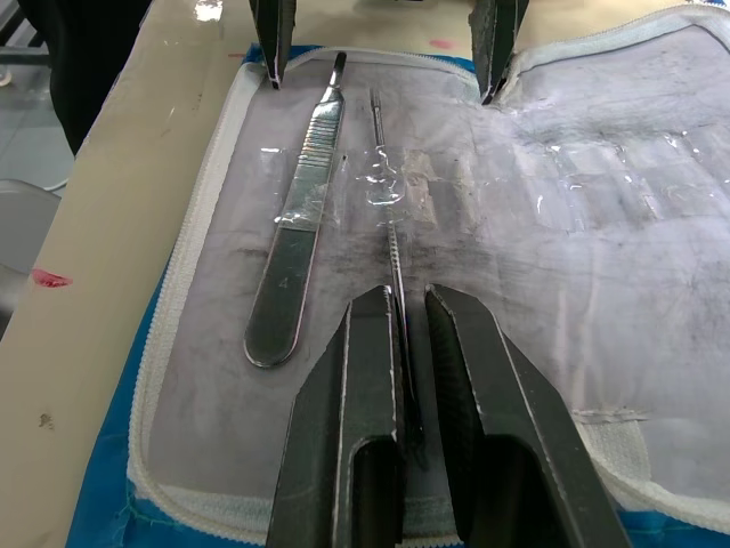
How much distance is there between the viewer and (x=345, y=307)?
10.4 cm

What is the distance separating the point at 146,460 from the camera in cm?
8.4

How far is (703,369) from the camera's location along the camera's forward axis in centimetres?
9.6

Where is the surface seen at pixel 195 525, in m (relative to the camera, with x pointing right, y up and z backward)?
(-0.029, -0.043, -0.076)

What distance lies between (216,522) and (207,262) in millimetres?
58

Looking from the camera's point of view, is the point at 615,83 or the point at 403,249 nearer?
the point at 403,249

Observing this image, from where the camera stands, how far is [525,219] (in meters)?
0.118

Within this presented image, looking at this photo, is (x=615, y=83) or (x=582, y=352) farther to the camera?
(x=615, y=83)

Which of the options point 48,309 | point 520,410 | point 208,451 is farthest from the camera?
point 48,309

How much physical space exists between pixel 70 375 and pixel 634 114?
175 mm

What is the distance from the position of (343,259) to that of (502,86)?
0.090 metres

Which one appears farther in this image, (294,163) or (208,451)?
(294,163)

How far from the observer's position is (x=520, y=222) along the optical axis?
0.118 metres

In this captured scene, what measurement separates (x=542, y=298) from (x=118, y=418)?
9.6 centimetres

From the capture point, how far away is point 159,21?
0.192m

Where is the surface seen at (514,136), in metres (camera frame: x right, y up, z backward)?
(0.046, 0.041, -0.138)

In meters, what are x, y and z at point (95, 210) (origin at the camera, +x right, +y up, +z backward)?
(-0.076, 0.017, -0.125)

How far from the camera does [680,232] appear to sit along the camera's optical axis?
0.117 m

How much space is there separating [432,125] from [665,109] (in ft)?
0.255

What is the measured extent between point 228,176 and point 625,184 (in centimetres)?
11.2

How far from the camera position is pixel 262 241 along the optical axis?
0.114 metres

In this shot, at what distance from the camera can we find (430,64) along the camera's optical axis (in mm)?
162

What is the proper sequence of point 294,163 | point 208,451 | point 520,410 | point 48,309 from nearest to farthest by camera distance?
1. point 520,410
2. point 208,451
3. point 48,309
4. point 294,163
